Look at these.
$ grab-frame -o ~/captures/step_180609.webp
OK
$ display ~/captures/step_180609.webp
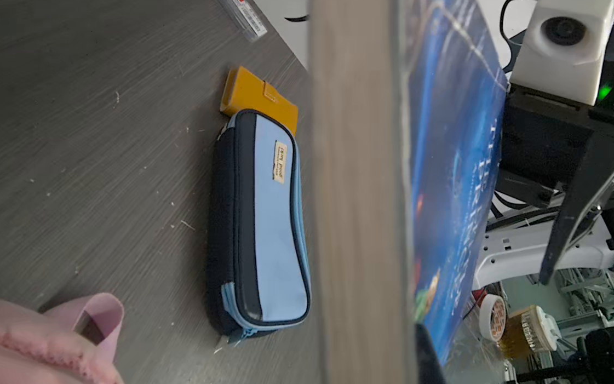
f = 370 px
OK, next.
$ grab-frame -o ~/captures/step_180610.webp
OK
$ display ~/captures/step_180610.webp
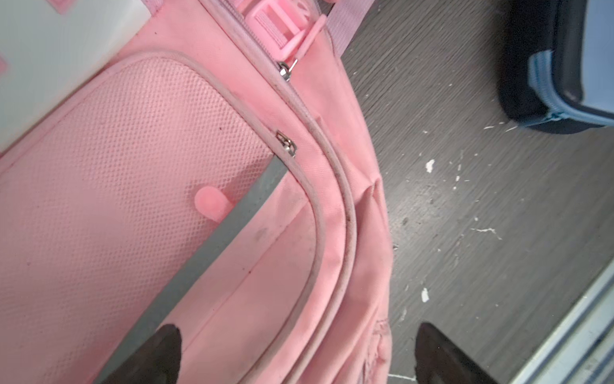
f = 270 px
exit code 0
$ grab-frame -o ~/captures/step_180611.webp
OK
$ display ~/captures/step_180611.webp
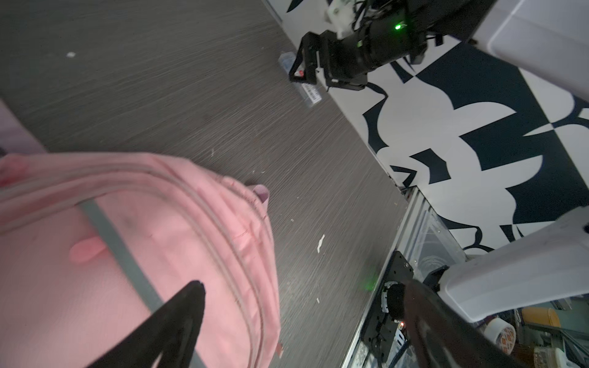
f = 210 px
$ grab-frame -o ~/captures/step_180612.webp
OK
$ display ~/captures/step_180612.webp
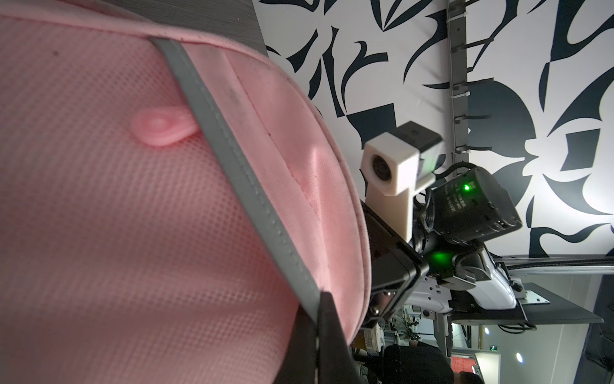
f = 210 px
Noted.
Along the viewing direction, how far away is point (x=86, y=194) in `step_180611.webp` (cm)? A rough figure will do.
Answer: 17 cm.
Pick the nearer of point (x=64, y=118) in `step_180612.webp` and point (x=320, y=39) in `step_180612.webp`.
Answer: The nearer one is point (x=64, y=118) in `step_180612.webp`.
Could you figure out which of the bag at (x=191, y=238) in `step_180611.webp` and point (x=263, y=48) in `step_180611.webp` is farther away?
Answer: It would be point (x=263, y=48) in `step_180611.webp`.
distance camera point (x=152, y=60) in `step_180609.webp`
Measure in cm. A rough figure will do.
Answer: It's roughly 44 cm from the lens.
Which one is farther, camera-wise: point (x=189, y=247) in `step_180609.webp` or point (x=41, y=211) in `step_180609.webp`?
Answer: Point (x=189, y=247) in `step_180609.webp`, by depth.
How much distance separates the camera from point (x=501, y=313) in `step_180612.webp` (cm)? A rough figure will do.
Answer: Roughly 37 cm from the viewpoint.
